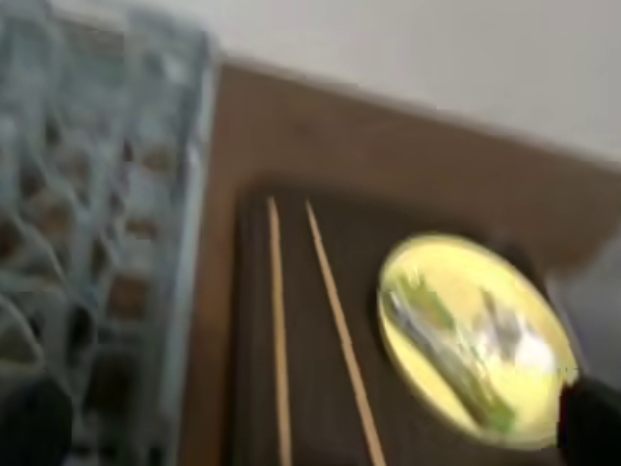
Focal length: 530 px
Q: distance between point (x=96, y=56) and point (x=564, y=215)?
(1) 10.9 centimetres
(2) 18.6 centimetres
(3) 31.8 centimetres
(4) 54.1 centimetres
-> 4
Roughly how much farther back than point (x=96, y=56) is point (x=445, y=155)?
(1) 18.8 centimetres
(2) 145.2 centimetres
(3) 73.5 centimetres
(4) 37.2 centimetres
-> 1
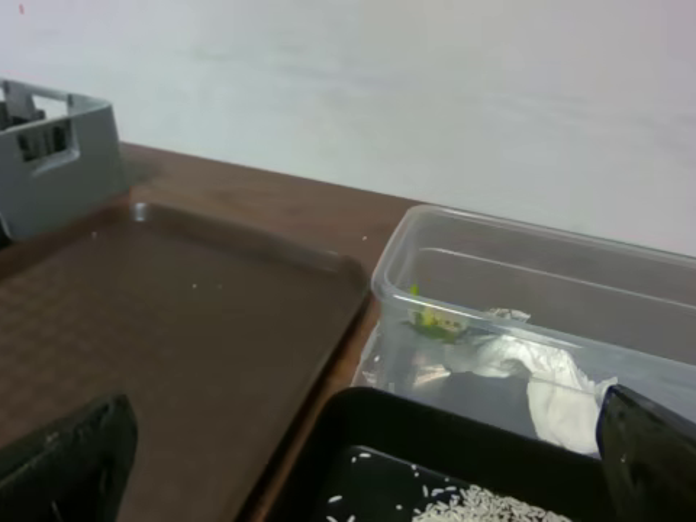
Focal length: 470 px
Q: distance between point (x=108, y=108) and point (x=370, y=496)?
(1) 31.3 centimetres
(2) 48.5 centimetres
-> 2
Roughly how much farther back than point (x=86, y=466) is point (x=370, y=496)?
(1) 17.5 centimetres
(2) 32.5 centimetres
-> 1
